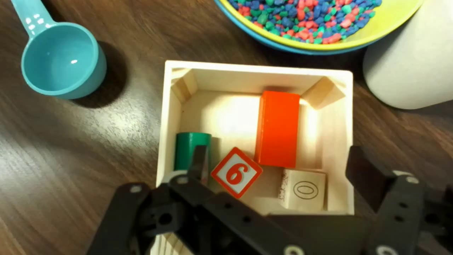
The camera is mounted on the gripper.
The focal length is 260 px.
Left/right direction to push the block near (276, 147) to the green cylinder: left.
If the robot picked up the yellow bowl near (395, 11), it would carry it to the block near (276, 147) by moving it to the left in the frame.
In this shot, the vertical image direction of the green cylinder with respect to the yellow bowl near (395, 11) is down.
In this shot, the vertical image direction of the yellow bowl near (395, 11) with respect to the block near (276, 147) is up.
